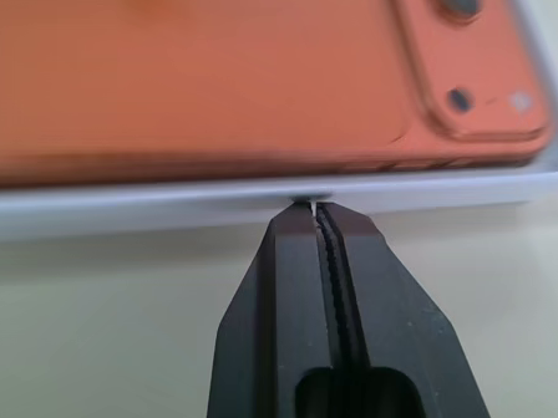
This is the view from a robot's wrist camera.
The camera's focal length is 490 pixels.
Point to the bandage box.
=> I'd need a view that shows the bandage box, and this one doesn't.
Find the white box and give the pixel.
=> (252, 207)
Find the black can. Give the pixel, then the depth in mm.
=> I can't see the black can here.
